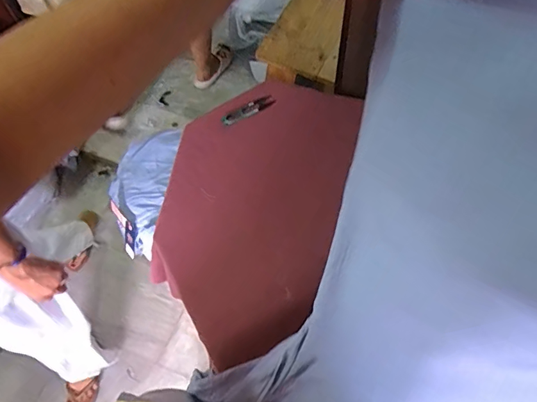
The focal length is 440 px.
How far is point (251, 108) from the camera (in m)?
0.787
